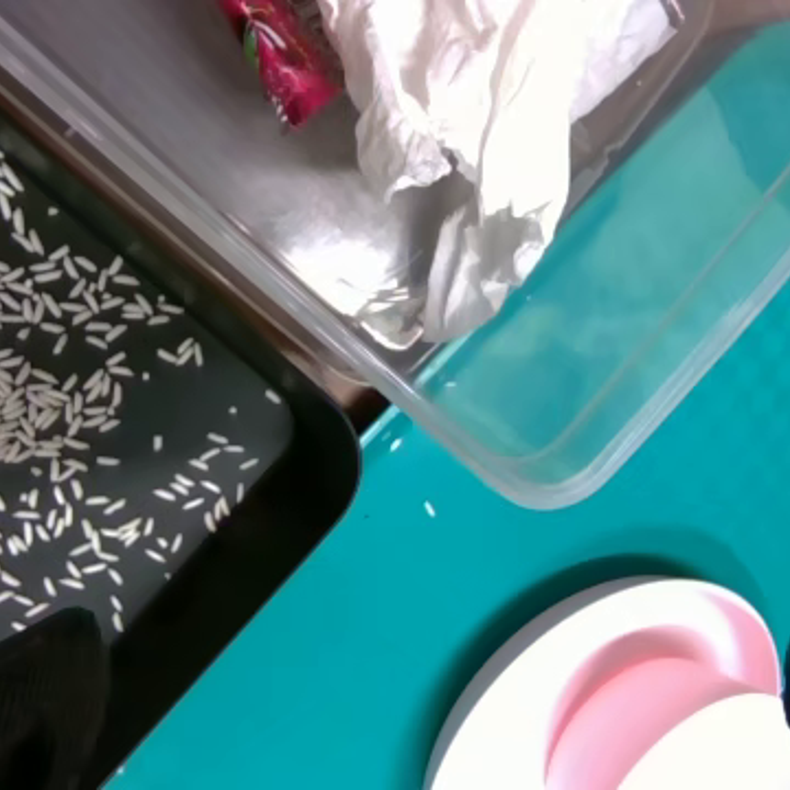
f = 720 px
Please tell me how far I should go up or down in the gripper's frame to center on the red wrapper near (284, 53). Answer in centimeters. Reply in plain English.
The up/down move of the end effector in its own frame that lines it up with the red wrapper near (284, 53) is 7.1 centimeters up.
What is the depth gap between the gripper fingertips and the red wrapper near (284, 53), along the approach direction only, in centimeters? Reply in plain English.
To be level with the red wrapper near (284, 53), the gripper must still advance 11.7 centimeters.
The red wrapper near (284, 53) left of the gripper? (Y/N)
Y
